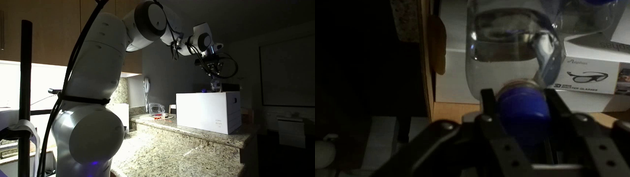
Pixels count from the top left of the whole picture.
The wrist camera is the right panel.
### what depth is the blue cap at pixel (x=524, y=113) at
Roughly 5.6 in.

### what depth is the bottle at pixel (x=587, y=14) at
Roughly 8.7 in.

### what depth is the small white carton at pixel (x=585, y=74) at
Roughly 15.1 in.

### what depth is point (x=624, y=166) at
Roughly 3.5 in.

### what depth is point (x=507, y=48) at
Roughly 6.9 in.

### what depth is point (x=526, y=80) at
Roughly 6.5 in.

